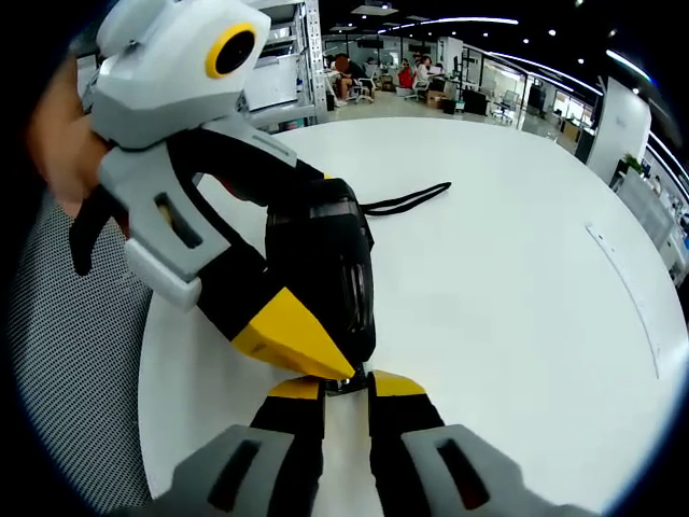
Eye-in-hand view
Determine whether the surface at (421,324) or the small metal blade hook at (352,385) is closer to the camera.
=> The small metal blade hook at (352,385).
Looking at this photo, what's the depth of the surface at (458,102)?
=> 293.7 cm.
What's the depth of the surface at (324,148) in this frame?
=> 33.7 cm.
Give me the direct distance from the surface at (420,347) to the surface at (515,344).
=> 7.5 cm.
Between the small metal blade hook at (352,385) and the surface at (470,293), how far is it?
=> 11.0 cm.
